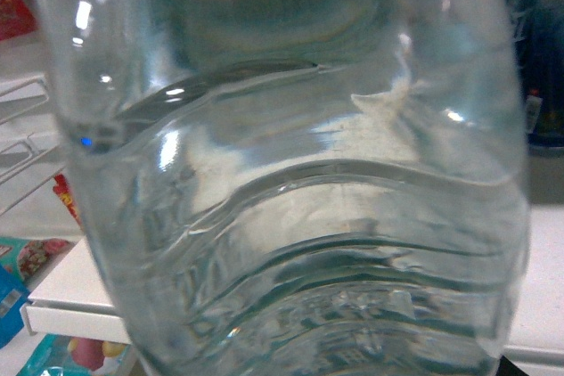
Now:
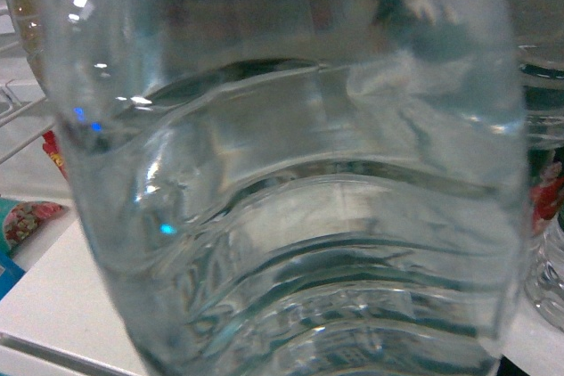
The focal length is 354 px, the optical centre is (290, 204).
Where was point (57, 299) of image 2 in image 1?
[84, 279]
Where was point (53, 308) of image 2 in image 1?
[81, 285]
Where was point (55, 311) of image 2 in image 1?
[84, 286]
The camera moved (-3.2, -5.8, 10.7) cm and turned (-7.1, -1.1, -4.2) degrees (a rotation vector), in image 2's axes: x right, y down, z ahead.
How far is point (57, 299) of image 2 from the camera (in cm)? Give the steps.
Same point in image 1: (84, 279)
Lens distortion: small
Corrected for the turn = (84, 279) rotated by (7.1, 1.1, 4.2) degrees = (93, 219)
Disparity in y = 219 − 299 = -80 px
Pixels from centre = 219 − 204 = 15 px
Depth = (focal length × move down − pixels from centre × move ahead) / disparity = (354 × (-5.8) − 15 × 10.7) / (-80) = (-2053.2 − 160.5) / (-80) = -2213.7 / (-80) = 27.7 cm
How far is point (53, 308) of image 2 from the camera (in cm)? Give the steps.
Same point in image 1: (81, 285)
Lens distortion: small
Corrected for the turn = (81, 285) rotated by (7.1, 1.1, 4.2) degrees = (90, 225)
Disparity in y = 225 − 308 = -83 px
Pixels from centre = 225 − 204 = 21 px
Depth = (focal length × move down − pixels from centre × move ahead) / disparity = (354 × (-5.8) − 21 × 10.7) / (-83) = (-2053.2 − 224.7) / (-83) = -2277.9 / (-83) = 27.4 cm
